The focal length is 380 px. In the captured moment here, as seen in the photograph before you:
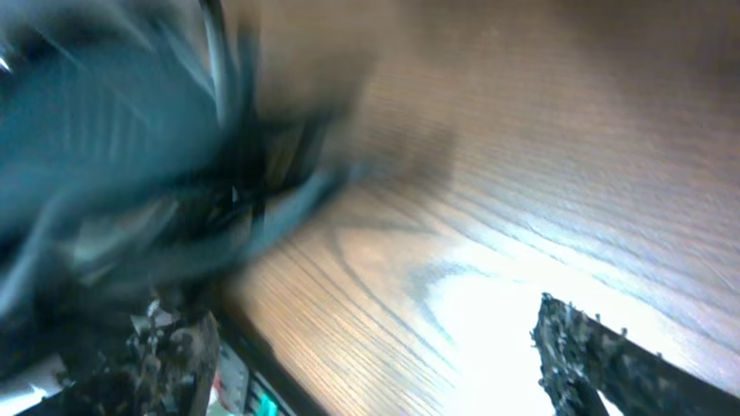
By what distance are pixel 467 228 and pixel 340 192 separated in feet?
0.382

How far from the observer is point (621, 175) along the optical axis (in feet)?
0.577

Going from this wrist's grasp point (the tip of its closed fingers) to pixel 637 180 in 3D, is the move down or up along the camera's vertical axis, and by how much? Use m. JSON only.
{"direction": "up", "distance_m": 0.047}

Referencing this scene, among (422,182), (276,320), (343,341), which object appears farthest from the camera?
(276,320)

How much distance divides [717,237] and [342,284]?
0.234 meters

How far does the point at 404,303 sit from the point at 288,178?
16.5 cm

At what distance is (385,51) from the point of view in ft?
0.883

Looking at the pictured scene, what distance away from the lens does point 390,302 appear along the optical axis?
0.277 m

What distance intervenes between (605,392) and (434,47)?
0.723 feet

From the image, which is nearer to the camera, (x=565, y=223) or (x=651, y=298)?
(x=651, y=298)

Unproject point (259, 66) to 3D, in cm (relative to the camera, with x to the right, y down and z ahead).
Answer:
(-10.9, -14.3, 38.1)

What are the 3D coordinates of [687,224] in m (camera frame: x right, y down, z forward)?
(0.139, 0.008, 0.160)

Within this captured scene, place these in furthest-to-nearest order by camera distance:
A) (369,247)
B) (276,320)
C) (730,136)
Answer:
1. (276,320)
2. (369,247)
3. (730,136)

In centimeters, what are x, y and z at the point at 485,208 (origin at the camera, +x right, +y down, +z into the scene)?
(7.0, 0.1, 22.3)

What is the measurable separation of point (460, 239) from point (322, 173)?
0.460ft

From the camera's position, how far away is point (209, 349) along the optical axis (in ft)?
0.308

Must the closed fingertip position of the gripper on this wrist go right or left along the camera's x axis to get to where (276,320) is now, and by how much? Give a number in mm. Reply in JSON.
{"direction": "left", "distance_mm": 91}

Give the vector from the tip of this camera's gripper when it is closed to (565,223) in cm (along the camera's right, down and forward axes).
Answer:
(10.3, -2.6, 9.9)

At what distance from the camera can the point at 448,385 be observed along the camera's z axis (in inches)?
9.70

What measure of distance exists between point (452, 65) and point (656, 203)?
0.134 meters

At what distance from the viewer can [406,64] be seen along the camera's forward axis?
0.845 feet

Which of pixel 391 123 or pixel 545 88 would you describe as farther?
pixel 391 123

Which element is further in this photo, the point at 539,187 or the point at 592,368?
the point at 539,187

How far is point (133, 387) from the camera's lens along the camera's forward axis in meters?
0.064

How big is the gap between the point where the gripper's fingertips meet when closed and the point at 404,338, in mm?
188

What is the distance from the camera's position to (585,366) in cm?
7.5

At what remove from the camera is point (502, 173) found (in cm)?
21.5
